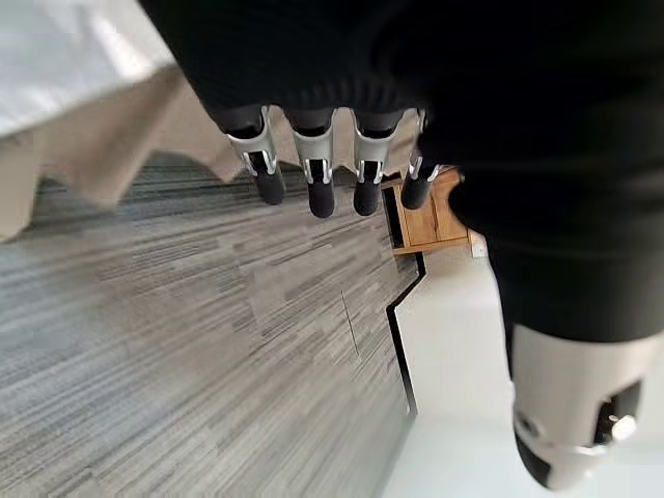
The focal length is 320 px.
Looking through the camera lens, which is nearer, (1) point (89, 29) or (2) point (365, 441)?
(1) point (89, 29)

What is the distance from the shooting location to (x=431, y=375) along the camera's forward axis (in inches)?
60.44

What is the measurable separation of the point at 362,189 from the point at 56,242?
606mm

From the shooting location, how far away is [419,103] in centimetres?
6.3

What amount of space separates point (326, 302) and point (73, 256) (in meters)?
0.724

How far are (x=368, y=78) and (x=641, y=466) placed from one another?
5.898 feet

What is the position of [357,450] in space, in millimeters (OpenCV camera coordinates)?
(68, 687, 1221)

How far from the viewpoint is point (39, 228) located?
52.3 cm

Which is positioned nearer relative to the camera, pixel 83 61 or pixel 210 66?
pixel 210 66

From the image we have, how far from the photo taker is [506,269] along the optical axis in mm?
65

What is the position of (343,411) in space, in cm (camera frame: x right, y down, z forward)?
(1.7, 51.8, 117.1)

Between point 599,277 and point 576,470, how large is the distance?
2.00 inches

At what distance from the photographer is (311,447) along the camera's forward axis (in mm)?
1017

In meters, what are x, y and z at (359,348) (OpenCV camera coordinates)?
(0.081, 0.321, 1.292)

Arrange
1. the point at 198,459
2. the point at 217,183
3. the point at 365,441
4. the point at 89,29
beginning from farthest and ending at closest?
1. the point at 365,441
2. the point at 217,183
3. the point at 198,459
4. the point at 89,29

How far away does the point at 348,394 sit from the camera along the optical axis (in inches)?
47.40

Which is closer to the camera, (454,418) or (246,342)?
(246,342)

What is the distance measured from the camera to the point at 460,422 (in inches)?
60.46

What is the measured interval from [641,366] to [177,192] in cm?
80.7

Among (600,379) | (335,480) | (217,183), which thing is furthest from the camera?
(335,480)

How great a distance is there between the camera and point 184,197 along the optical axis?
73.7cm

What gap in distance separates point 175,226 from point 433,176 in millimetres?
694

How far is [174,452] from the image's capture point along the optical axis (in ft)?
2.205
